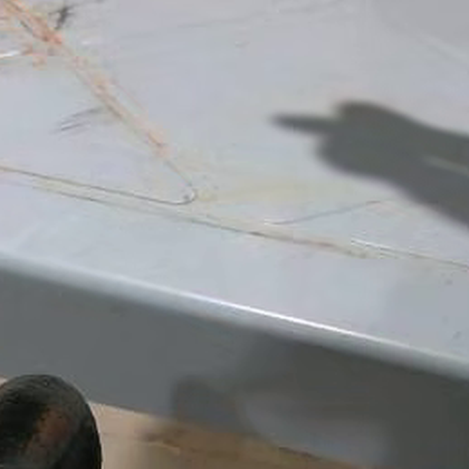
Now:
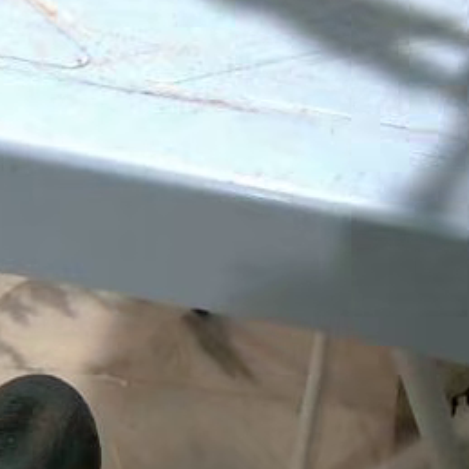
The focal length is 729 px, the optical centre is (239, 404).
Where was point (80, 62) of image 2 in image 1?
[187, 198]
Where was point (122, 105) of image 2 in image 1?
[231, 247]
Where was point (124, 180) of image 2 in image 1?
[233, 329]
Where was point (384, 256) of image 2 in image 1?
out of view
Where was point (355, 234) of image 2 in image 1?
out of view
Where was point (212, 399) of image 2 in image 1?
out of view
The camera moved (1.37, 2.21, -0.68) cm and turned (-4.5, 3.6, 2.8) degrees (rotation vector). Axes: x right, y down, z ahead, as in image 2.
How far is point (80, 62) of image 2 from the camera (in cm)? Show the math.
In image 1: (187, 198)
Lens distortion: small
With the camera's turn undone = (187, 198) rotated by (4.5, -3.6, -2.8) degrees = (127, 137)
Disparity in y = 137 - 62 = 75 px
Pixels from centre = 137 - 404 = -267 px
Depth = (focal length · move down - pixels from centre · move ahead) / disparity = (729 · 2.21 - (-267) · (-0.68)) / 75 = (1611.09 - 181.56) / 75 = 1429.53 / 75 = 19.1 cm
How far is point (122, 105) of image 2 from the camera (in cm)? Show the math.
In image 1: (231, 247)
Lens distortion: small
With the camera's turn undone = (231, 247) rotated by (4.5, -3.6, -2.8) degrees = (175, 187)
Disparity in y = 187 - 105 = 82 px
Pixels from centre = 187 - 404 = -217 px
Depth = (focal length · move down - pixels from centre · move ahead) / disparity = (729 · 2.21 - (-217) · (-0.68)) / 82 = (1611.09 - 147.56) / 82 = 1463.53 / 82 = 17.8 cm
